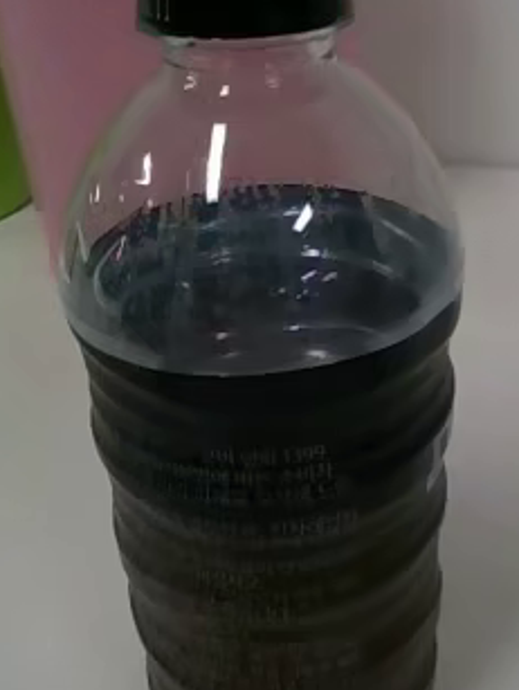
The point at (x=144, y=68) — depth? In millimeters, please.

That's 309mm.

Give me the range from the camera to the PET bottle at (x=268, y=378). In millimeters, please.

The depth is 131mm.

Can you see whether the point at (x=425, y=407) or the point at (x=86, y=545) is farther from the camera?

My answer is the point at (x=86, y=545).

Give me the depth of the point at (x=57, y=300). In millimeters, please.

It's 391mm away.

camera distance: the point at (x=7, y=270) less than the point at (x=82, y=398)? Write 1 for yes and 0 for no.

0

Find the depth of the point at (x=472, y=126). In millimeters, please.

The camera is 474mm from the point at (x=472, y=126).

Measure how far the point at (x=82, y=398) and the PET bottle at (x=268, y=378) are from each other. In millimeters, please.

They're about 207mm apart.

